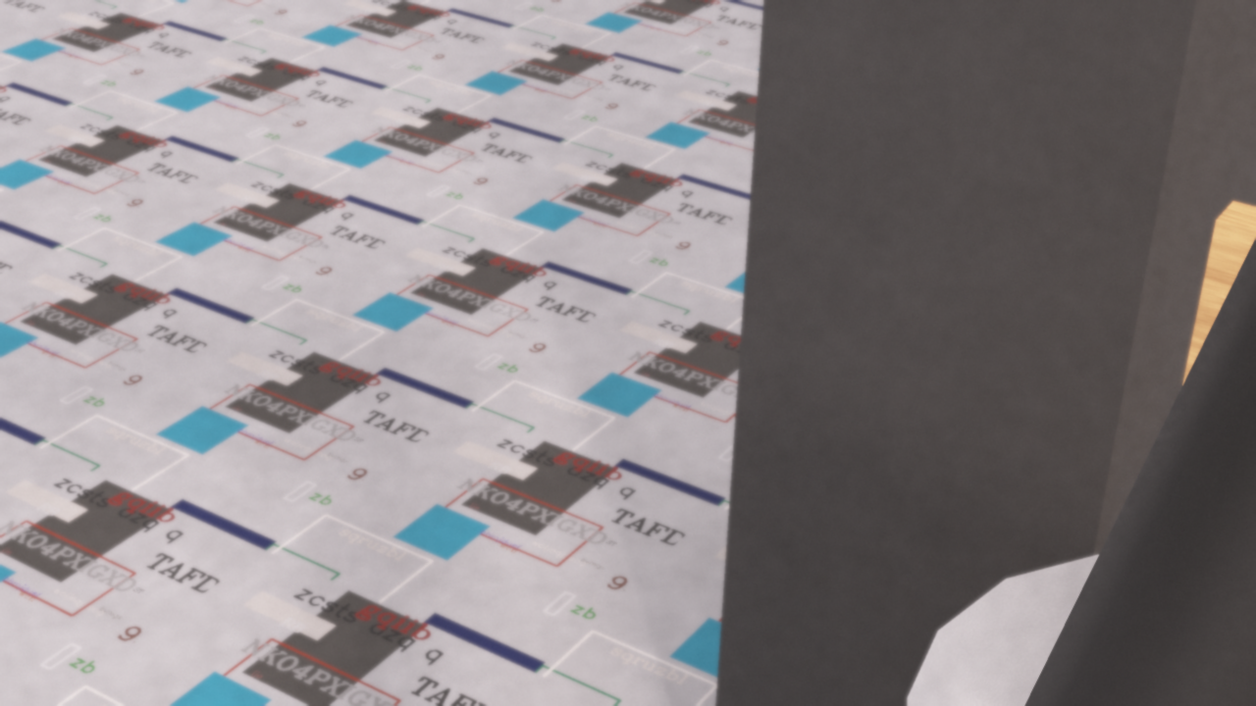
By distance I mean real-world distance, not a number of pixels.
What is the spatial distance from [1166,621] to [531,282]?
225.7 centimetres

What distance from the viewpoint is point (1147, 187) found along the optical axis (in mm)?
1237

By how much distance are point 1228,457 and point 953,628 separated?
0.400 ft

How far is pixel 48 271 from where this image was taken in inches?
101.91

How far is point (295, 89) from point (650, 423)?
1.13 m

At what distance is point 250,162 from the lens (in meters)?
2.90

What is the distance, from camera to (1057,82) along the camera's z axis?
1.24 meters

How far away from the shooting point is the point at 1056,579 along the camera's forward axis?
44.2 centimetres

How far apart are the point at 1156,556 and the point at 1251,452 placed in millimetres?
31

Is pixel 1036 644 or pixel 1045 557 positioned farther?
pixel 1045 557

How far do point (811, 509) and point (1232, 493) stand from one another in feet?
3.81

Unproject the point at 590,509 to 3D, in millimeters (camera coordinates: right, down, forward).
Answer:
(-42, 173, 2149)

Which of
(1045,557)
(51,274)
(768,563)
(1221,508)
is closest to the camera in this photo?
(1221,508)

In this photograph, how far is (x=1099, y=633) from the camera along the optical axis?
14.82 inches

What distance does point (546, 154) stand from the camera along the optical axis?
2.96 metres

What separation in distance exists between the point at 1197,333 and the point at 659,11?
2.84 m

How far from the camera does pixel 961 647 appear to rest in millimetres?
446

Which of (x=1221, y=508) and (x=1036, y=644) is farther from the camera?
(x=1036, y=644)

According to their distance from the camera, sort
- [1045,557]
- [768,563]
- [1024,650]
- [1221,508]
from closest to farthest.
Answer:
[1221,508] → [1024,650] → [1045,557] → [768,563]

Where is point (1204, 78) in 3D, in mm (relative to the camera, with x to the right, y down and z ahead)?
(367, -175, 1241)

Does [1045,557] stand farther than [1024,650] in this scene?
Yes

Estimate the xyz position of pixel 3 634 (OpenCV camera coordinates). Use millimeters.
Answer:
(-619, 280, 1931)

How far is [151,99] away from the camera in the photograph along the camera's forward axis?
309.4cm
